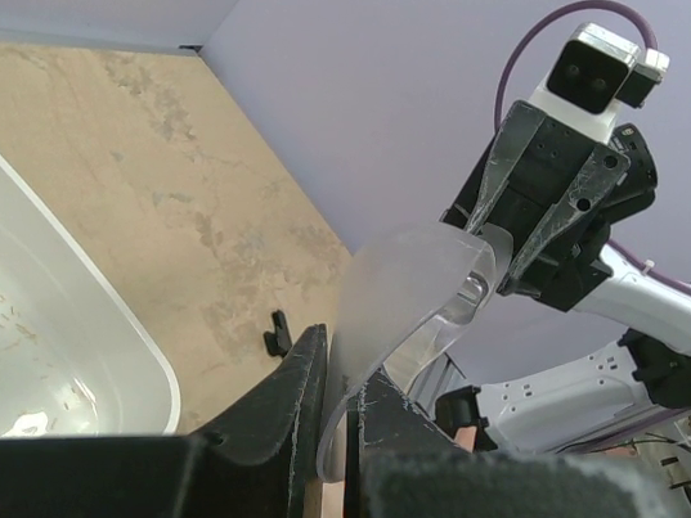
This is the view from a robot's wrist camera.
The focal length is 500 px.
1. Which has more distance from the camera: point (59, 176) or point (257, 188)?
Point (257, 188)
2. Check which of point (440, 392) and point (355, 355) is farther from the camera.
Point (440, 392)
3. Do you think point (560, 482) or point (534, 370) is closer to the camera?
Point (560, 482)
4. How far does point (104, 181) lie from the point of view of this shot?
61.3cm
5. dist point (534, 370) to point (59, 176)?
82.0cm
